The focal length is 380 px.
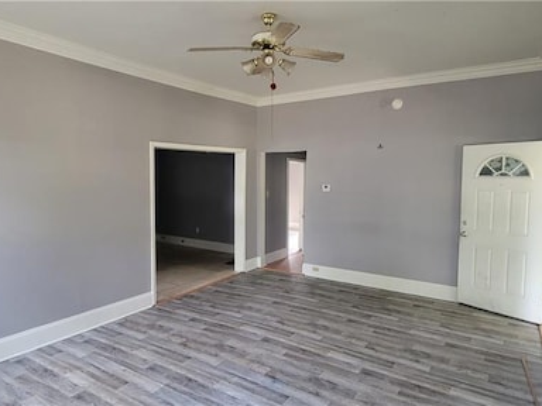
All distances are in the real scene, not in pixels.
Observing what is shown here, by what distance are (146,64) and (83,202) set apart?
1.59m

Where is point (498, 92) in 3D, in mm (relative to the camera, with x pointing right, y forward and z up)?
(2476, 4336, 1211)

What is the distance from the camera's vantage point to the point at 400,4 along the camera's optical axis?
274 cm

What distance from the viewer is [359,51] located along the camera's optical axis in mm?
3721

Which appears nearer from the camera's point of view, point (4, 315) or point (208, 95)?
point (4, 315)

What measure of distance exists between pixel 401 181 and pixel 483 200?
3.13 feet

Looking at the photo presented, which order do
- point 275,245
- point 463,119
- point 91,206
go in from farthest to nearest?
point 275,245 > point 463,119 > point 91,206

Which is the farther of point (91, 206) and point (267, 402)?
point (91, 206)

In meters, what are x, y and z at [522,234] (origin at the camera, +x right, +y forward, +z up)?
(2.62, 4.16, -0.33)

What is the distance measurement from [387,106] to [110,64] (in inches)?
131

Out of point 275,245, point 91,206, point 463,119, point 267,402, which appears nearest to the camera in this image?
point 267,402

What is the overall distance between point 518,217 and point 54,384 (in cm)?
457

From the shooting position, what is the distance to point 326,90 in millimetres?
5306

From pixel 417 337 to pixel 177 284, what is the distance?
3126mm

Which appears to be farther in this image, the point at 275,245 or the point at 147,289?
the point at 275,245

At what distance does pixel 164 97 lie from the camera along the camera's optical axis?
14.5ft

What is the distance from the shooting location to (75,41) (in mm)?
3326

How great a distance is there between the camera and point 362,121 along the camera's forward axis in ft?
17.0

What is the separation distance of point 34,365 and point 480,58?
16.3 ft

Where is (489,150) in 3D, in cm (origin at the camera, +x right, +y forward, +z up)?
(235, 429, 57)

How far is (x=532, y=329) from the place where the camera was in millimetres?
3944

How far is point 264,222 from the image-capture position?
6249 millimetres

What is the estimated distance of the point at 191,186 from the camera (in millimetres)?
7967
